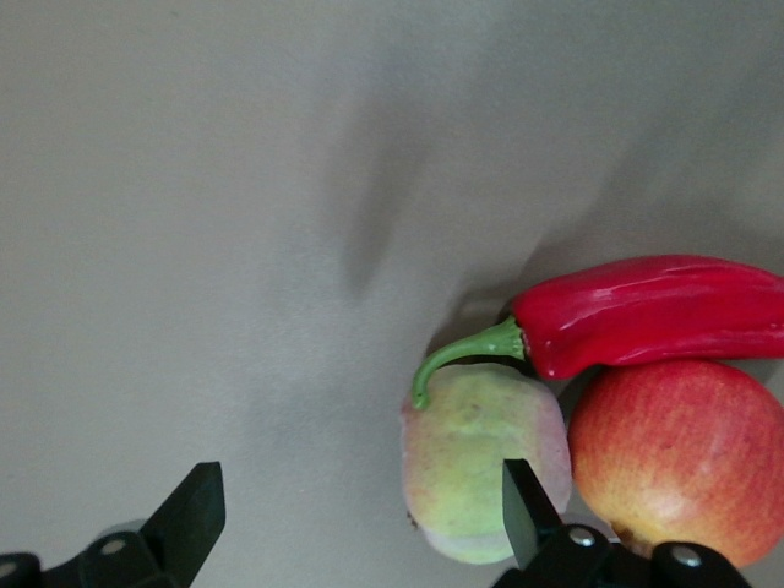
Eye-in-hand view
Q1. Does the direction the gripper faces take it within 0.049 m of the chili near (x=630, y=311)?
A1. nope

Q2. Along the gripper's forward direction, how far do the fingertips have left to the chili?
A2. Approximately 0.010 m.

